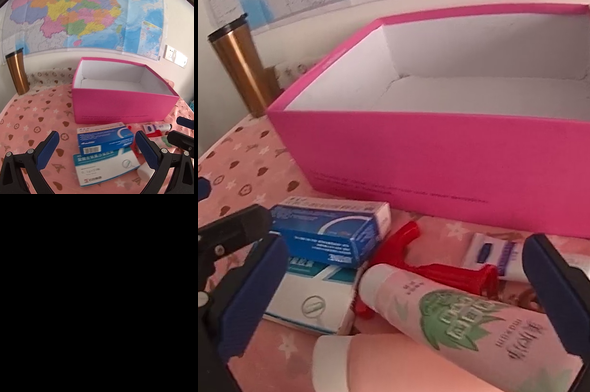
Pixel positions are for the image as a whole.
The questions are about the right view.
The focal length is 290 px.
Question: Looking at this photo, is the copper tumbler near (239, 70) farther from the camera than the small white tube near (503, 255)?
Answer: yes

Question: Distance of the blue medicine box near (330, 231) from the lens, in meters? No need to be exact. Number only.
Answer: 0.21

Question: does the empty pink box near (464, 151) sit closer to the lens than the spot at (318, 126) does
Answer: yes

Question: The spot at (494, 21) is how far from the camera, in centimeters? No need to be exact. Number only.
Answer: 30

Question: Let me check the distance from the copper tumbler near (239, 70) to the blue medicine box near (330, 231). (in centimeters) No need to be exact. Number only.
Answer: 42

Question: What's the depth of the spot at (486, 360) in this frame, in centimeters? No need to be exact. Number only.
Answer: 11

